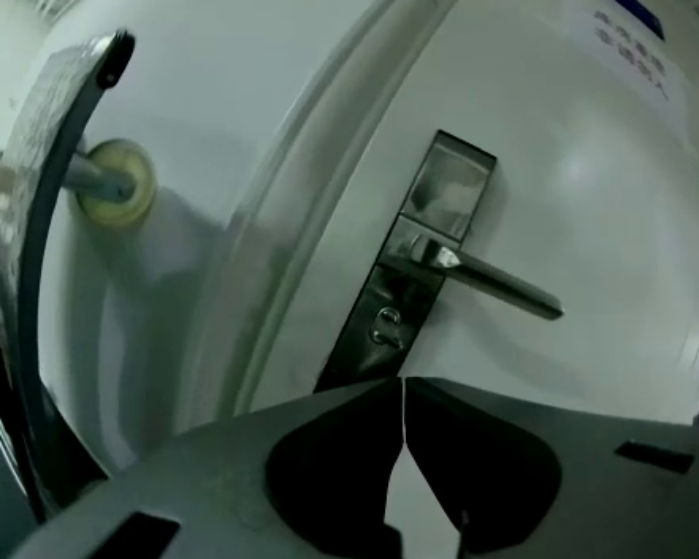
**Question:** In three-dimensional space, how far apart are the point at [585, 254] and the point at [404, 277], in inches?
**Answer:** 8.2

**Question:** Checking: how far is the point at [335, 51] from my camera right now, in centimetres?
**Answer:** 23.1

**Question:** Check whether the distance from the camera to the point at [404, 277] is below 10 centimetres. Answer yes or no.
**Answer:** No

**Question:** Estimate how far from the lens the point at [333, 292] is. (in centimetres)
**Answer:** 23.5

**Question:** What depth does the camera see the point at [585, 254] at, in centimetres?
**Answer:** 18.4

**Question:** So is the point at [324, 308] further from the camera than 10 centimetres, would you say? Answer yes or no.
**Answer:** Yes

